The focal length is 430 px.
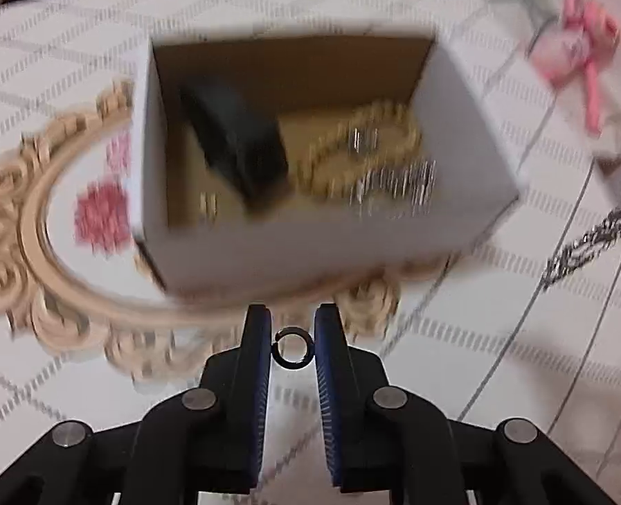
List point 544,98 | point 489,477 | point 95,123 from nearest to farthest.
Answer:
point 489,477
point 95,123
point 544,98

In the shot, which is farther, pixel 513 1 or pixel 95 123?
pixel 513 1

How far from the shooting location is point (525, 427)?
2.81 inches

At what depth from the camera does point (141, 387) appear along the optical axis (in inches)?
7.56

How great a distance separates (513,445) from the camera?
0.068m

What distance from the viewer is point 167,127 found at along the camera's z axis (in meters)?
0.246

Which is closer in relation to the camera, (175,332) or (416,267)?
(175,332)

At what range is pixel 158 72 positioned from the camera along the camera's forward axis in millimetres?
210

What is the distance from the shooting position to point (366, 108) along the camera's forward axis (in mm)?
274

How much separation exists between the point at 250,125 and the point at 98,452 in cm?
17.1

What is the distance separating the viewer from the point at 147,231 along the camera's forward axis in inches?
6.19

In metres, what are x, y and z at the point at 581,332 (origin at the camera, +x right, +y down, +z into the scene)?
(0.177, 0.057, 0.235)

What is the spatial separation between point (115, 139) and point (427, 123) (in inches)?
8.05

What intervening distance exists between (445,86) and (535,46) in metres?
0.648

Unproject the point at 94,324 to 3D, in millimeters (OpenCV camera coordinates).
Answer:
(-112, 40, 200)

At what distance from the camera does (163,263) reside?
0.175 meters

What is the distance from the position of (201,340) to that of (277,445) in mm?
65
